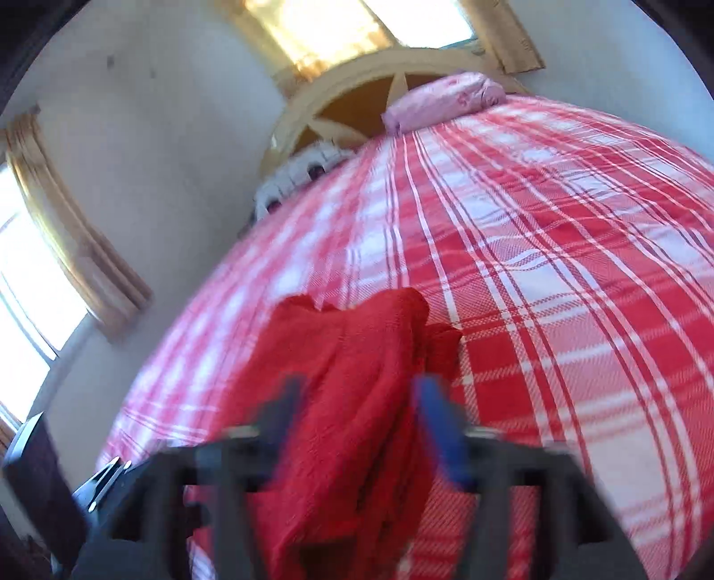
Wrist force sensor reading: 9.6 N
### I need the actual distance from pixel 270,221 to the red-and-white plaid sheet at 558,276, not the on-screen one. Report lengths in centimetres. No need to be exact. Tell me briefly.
111 centimetres or so.

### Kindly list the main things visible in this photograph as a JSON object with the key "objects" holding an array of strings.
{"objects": ["bed", "plaid bed covering", "red cloth", "pink pillow", "headboard", "windows", "curtains", "gripper fingers"]}

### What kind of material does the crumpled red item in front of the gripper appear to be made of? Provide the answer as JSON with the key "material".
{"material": "fabric"}

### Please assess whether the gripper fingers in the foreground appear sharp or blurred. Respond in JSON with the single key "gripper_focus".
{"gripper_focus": "blurred"}

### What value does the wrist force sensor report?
9.6 N

